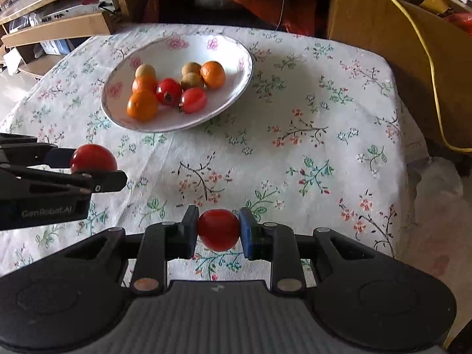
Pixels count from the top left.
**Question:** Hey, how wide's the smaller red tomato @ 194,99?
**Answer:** approx. 0.027 metres

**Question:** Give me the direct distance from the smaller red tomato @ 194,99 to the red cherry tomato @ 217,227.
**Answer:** approx. 0.153 metres

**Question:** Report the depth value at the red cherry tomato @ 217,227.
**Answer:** approx. 0.128 metres

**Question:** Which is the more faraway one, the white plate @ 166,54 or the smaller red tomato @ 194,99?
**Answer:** the white plate

